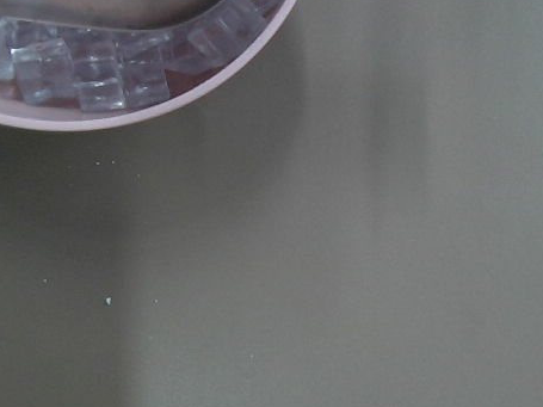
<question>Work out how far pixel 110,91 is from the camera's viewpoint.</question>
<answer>Approximately 252 millimetres.</answer>
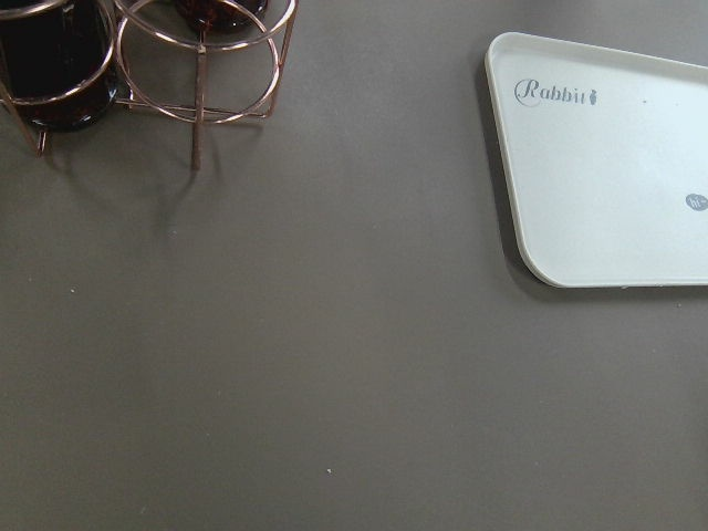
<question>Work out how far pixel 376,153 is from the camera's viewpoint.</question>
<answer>Approximately 373 millimetres.</answer>
